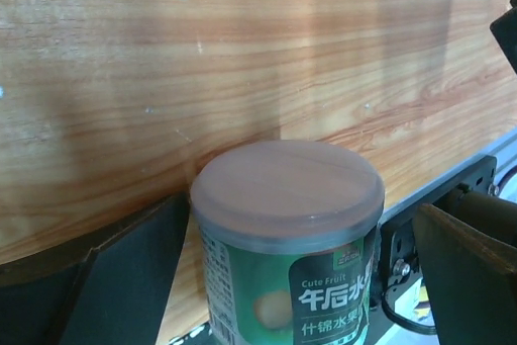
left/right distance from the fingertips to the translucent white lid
left 0.5 cm
